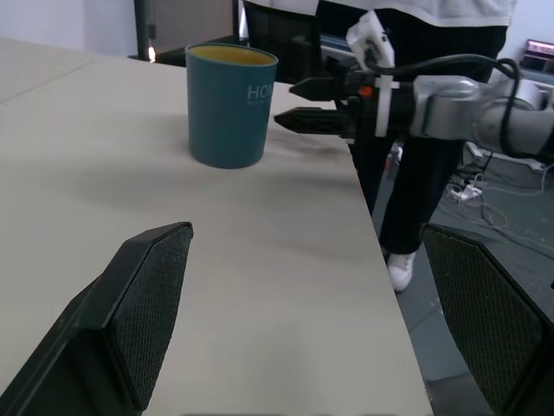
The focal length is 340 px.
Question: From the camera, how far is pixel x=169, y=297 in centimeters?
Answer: 8.4 cm

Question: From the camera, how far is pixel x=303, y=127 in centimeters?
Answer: 36.9 cm

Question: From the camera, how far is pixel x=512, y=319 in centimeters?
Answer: 6.4 cm

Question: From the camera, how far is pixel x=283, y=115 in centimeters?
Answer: 36.7 cm

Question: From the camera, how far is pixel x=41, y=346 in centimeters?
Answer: 5.5 cm

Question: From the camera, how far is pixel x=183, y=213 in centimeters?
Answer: 25.9 cm

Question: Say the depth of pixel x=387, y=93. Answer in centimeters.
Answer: 33.0 cm

